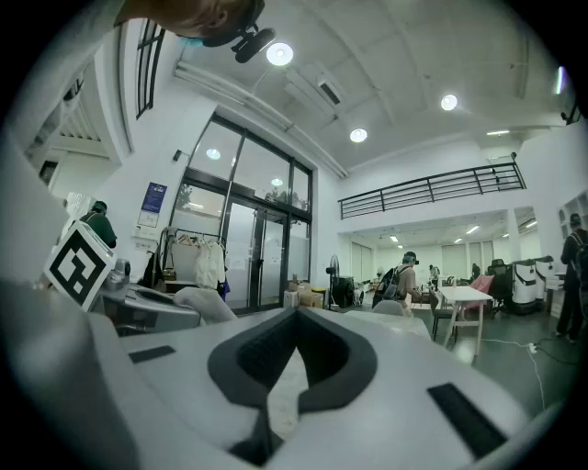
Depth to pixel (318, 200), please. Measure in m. about 4.152 m
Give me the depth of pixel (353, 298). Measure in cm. about 357.6 cm
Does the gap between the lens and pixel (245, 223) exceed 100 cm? yes
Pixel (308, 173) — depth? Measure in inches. about 175.3 in
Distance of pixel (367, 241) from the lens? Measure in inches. about 220.1 in
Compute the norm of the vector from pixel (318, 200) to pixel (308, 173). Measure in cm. about 111.1 cm
